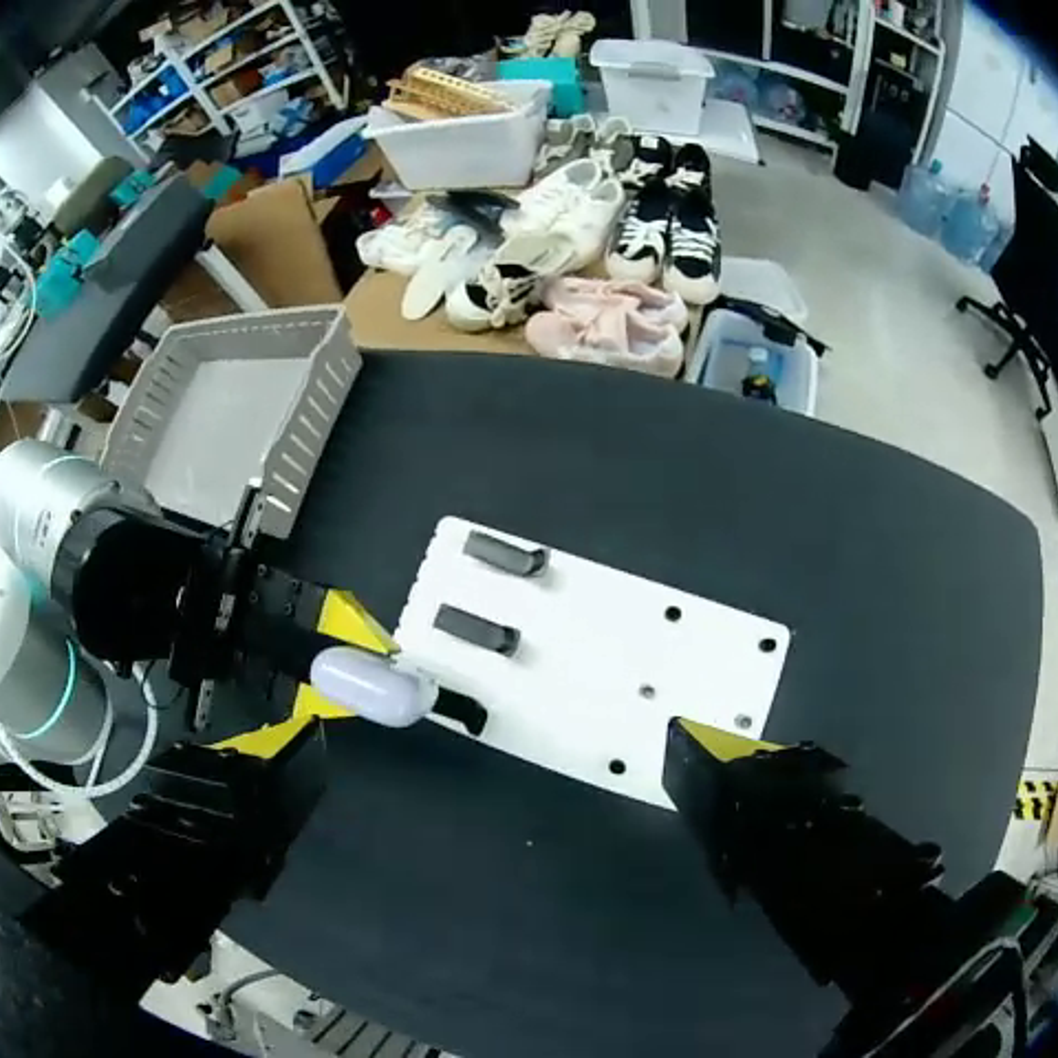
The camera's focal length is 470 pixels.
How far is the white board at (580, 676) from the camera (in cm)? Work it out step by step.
Real size ≈ 15.9 cm
Edges: (549, 769), (616, 570)
Size in the image = √((616 - 549)² + (769 - 570)²) = 210 px
Depth = focal length · real size / size in the image = 470 · 15.9 / 210 = 35.6 cm
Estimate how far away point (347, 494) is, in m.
0.42
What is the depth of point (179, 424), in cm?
52.4
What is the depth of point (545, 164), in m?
0.80
